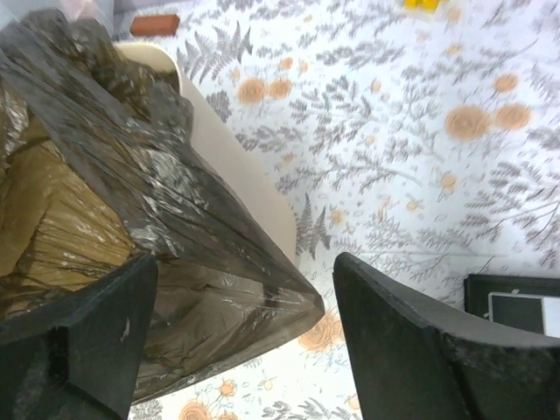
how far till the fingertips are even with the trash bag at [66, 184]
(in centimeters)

14.1 centimeters.

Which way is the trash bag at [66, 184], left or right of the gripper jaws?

Left.

